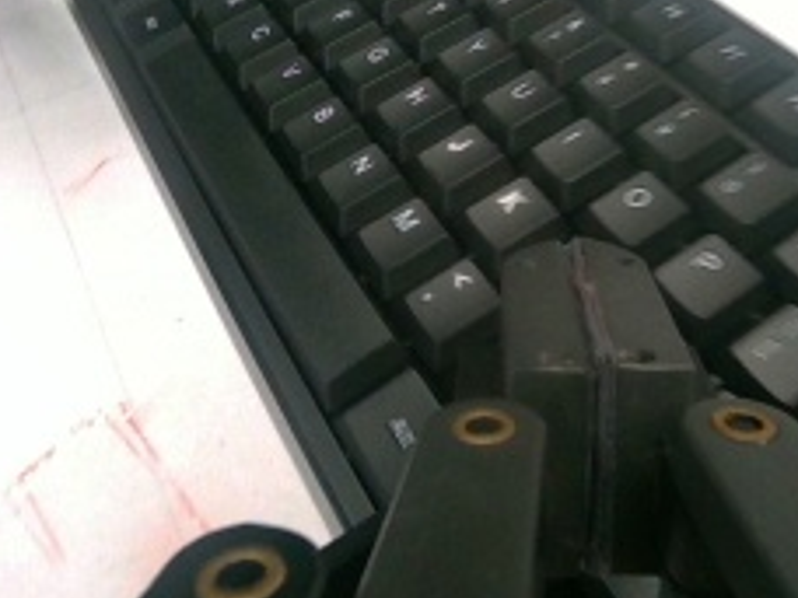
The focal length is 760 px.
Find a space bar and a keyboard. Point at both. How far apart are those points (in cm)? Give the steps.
Space bar: pixel (334, 330), depth ≈ 13.7 cm
Keyboard: pixel (432, 85), depth ≈ 16.8 cm
Offset in the image plane ≈ 5.3 cm
Depth offset = 16.8 − 13.7 = 3.1 cm
Straight-line distance = √(offset in the image plane² + depth offset²) = √(5.3² + 3.1²) = 6.1 cm
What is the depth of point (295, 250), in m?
0.150
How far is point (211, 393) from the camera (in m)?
0.155
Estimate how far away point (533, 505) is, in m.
0.061
